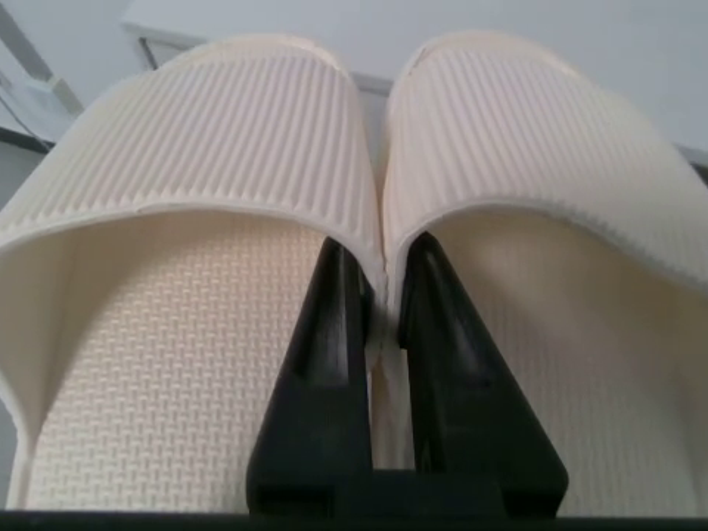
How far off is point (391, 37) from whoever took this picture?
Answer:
32.9 centimeters
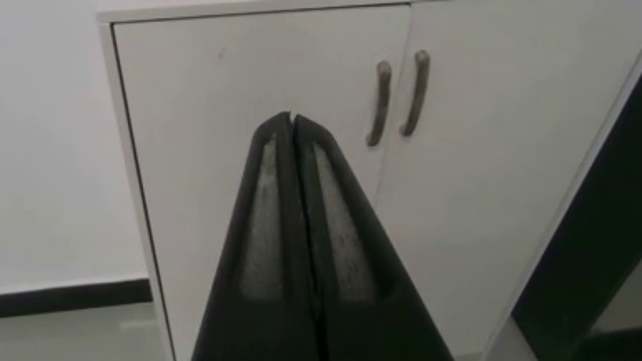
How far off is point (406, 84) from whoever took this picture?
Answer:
58.1 centimeters
